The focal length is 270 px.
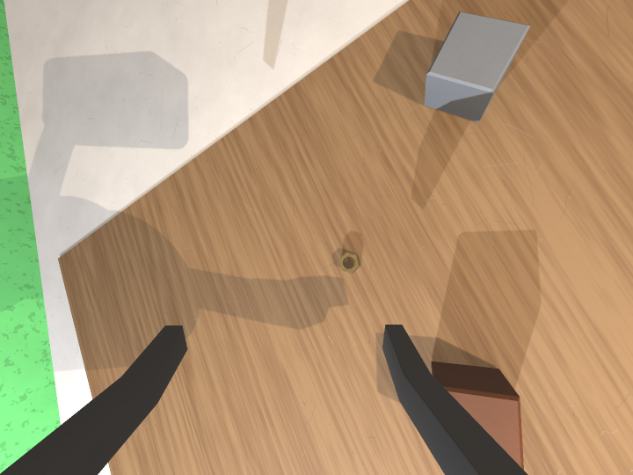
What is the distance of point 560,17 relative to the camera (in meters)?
0.120

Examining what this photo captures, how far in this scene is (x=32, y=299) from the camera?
416 millimetres

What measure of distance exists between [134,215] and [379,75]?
190mm

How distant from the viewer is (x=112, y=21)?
225 mm

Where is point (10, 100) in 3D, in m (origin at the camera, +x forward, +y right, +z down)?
(0.476, -0.532, -0.238)

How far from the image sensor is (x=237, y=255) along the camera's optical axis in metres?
0.169

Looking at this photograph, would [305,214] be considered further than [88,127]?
No

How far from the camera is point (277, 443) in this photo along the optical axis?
0.154 m

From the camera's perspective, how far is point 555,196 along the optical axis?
0.117m

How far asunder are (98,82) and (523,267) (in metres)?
0.324

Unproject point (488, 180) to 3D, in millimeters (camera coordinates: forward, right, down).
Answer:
(126, 79, -26)

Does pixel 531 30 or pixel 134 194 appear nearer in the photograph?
pixel 531 30

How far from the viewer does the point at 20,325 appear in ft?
1.293

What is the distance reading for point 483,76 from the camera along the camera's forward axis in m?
0.105

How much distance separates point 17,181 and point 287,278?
565 millimetres

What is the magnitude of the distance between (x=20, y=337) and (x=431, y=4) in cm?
60.1

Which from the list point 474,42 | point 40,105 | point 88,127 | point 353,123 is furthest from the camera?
point 40,105
